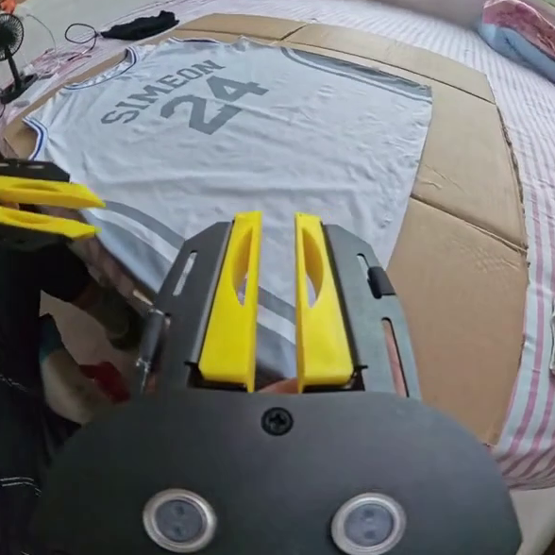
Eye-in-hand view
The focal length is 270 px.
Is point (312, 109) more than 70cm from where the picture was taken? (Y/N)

N

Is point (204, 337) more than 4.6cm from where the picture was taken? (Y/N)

Y

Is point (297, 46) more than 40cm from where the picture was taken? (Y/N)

Y

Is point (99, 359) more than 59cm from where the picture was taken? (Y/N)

Y

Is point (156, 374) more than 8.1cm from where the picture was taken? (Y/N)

N

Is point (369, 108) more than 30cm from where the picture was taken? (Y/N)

Y

